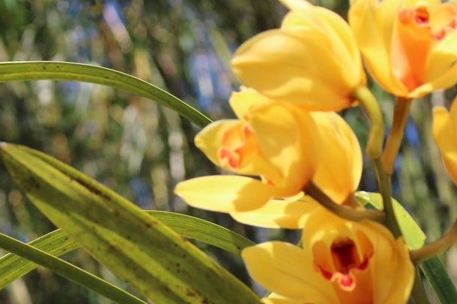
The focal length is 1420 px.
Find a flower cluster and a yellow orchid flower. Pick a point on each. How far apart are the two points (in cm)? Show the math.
Flower cluster: at (329, 163), depth: about 59.2 cm
Yellow orchid flower: at (274, 161), depth: about 57.3 cm
Difference across the image: about 2.3 cm
Depth difference = 59.2 - 57.3 = 1.9 cm
Straight-line distance = sqrt(difference across the image^2 + depth difference^2) = sqrt(2.3^2 + 1.9^2) = 3.0 cm
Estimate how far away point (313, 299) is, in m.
0.583
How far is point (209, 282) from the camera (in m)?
0.566
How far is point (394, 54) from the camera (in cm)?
58.7
